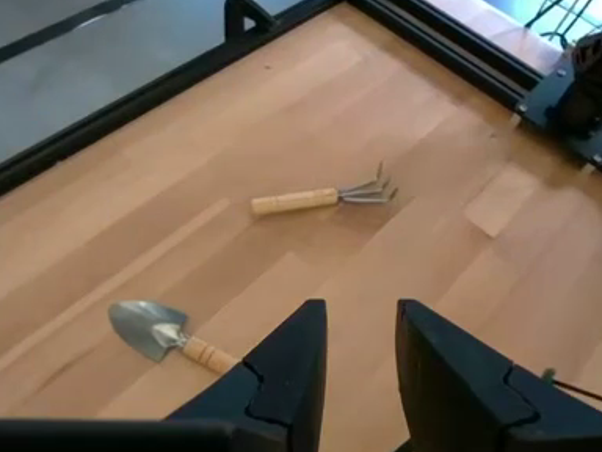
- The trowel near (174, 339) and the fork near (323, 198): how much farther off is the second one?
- Depth difference is 3.6 in.
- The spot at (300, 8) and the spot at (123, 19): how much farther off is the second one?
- Depth difference is 52.2 in.
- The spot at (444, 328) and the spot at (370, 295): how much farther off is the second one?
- Depth difference is 16.1 in.
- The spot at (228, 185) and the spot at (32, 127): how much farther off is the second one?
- Depth difference is 44.4 in.
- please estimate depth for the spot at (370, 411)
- Maybe 17.2 in.
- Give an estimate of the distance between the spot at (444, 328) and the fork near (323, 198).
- Estimated: 17.9 in.
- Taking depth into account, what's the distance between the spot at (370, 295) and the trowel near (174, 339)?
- About 7.4 in apart.
